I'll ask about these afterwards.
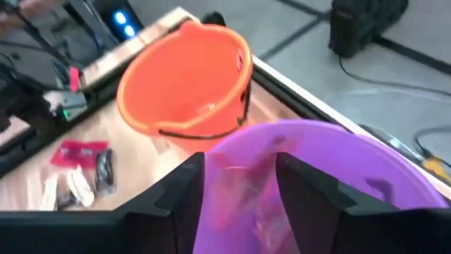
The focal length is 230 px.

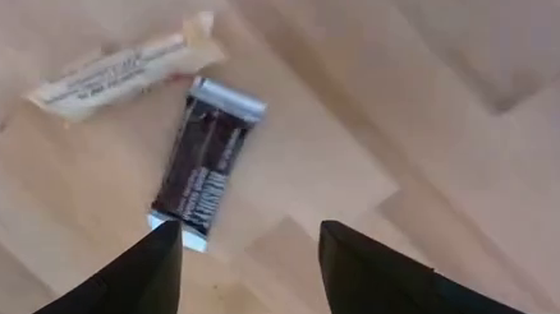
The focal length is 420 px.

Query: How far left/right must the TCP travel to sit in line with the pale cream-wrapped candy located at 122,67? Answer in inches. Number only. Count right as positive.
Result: -2.0
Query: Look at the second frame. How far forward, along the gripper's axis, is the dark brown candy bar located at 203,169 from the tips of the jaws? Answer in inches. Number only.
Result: 2.9
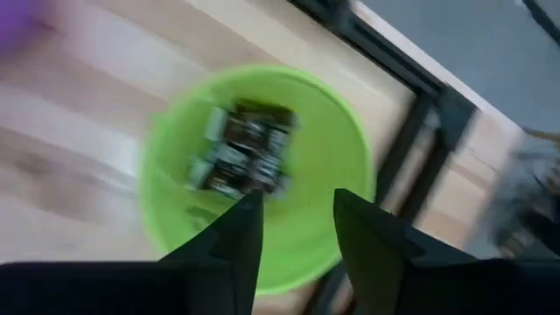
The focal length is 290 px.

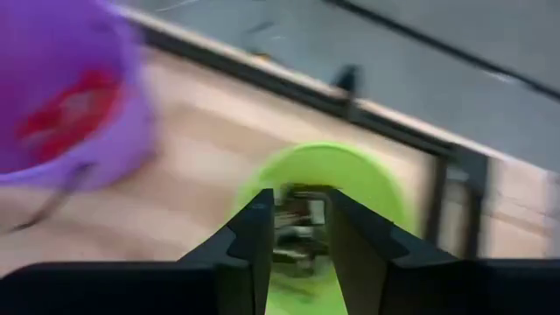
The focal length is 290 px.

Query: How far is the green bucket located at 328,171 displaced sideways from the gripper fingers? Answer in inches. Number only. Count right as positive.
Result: +1.5
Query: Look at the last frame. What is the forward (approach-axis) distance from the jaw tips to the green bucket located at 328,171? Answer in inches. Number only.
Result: 6.6
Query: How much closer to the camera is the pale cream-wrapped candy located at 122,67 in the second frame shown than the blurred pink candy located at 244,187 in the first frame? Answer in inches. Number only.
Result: 3.2
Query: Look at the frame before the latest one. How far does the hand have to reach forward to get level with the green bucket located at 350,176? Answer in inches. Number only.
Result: 3.8
